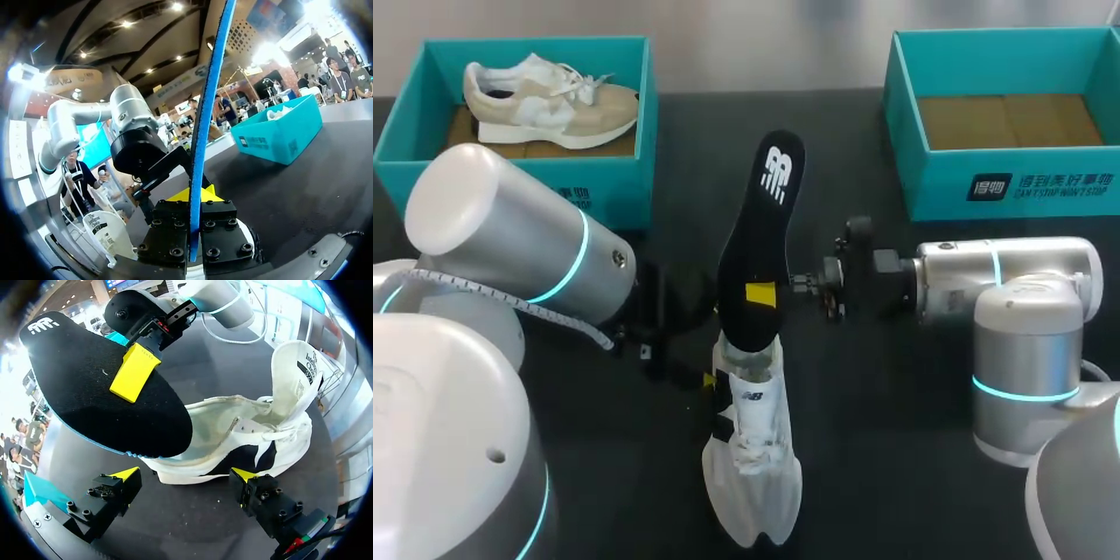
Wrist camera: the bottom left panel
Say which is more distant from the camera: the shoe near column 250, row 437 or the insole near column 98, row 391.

The shoe.

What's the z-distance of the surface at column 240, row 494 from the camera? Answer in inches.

3.0 in.

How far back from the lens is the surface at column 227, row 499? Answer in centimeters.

15.6 cm.

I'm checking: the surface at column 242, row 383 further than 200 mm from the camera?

Yes.

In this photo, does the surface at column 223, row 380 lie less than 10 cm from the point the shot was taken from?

No.

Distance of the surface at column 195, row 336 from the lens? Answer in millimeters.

470 mm.

